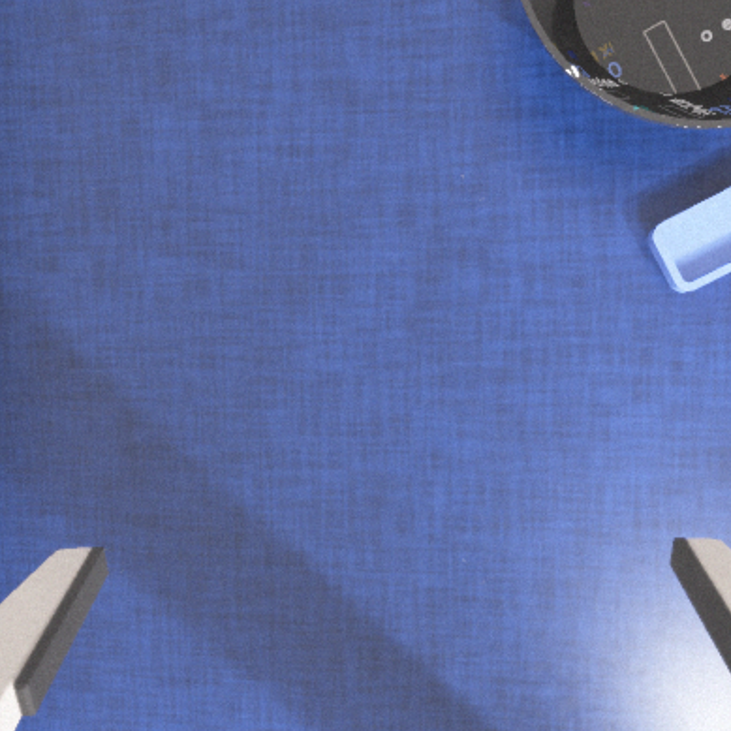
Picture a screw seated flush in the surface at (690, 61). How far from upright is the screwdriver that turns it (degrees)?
0 deg

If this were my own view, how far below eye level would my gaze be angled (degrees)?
81 deg

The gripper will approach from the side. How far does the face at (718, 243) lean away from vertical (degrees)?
90 deg

